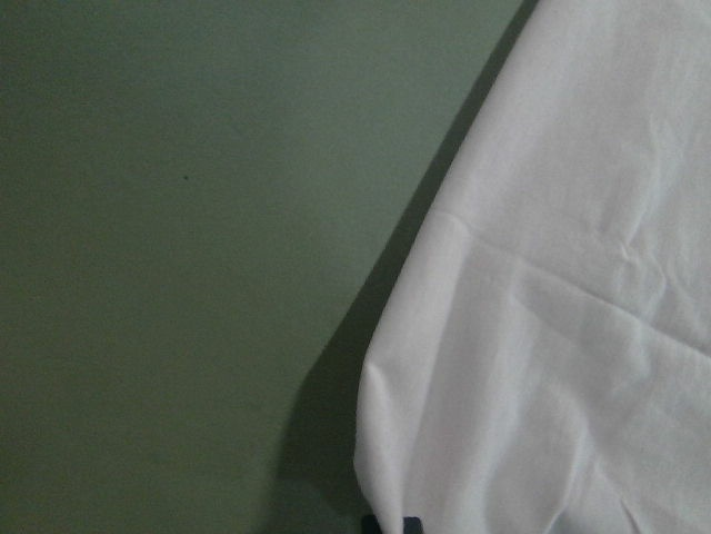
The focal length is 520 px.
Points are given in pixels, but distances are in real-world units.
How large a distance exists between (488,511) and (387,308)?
7.5 cm

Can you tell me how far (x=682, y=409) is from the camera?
18.5 centimetres

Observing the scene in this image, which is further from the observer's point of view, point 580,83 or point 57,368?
point 580,83

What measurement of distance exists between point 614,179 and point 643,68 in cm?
4.6

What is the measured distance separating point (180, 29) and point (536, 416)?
183 millimetres

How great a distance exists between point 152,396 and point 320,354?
57mm

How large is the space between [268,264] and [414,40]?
0.319 feet

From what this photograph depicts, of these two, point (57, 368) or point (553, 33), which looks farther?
point (553, 33)

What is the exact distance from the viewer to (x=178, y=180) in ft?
0.582

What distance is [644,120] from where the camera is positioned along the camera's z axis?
19.4 centimetres

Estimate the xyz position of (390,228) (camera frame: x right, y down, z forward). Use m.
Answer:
(0.012, -0.015, 0.183)

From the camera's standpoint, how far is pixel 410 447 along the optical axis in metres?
0.169

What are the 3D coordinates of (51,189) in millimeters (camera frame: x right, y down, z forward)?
(-102, -27, 173)

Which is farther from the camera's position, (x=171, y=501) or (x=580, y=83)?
(x=580, y=83)

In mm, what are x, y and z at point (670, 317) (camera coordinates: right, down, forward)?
(115, 17, 188)

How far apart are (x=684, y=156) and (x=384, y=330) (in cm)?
13.3

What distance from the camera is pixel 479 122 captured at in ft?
0.619

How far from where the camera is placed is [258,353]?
0.175 metres

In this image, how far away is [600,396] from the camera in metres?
0.182

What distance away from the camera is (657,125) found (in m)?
0.195

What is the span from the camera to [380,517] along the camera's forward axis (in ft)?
0.501
